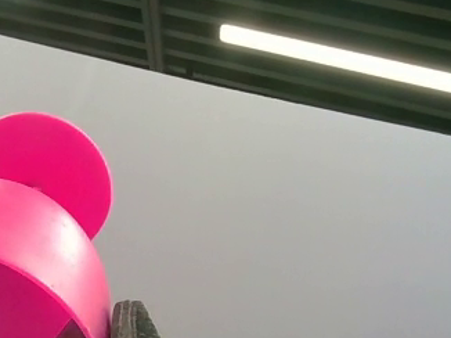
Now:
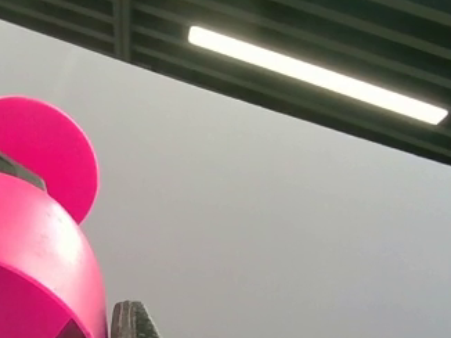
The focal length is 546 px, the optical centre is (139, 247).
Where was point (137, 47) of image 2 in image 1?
[171, 52]
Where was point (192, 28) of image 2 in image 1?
[223, 26]
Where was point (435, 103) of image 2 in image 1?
out of view
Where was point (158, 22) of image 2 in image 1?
[189, 25]
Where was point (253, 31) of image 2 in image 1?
[285, 22]
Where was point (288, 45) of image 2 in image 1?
[322, 33]
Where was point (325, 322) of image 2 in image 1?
[357, 310]
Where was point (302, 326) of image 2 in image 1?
[333, 315]
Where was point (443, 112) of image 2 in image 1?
out of view
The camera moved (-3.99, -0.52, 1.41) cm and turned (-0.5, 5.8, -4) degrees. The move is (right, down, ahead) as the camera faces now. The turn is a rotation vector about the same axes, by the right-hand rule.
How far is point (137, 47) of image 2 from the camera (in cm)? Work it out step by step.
Same point in image 1: (171, 52)
Lens distortion: small
With the camera's turn undone = (171, 52) rotated by (0.5, -5.8, 4) degrees = (129, 48)
Parallax in x = 129 − 137 = -8 px, too small to triangulate
Depth by eye ≈ 264.4 cm
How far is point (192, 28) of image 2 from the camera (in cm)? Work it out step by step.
Same point in image 1: (223, 26)
Lens distortion: small
With the camera's turn undone = (223, 26) rotated by (0.5, -5.8, 4) degrees = (183, 28)
Parallax in x = 183 − 192 = -9 px, too small to triangulate
Depth by eye ≈ 238.4 cm
